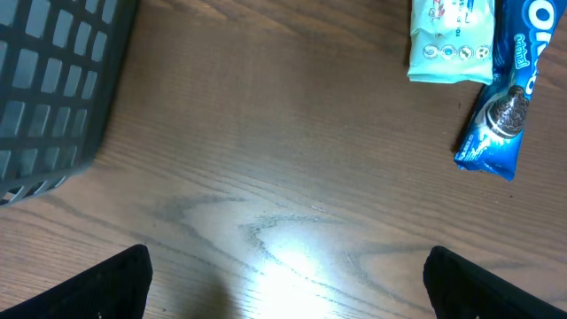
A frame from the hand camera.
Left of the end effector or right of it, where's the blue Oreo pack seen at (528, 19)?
right

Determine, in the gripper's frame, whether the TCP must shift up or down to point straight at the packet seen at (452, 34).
up

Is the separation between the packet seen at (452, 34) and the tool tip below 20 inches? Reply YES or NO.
YES

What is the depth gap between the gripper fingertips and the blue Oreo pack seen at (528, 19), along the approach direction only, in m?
0.20

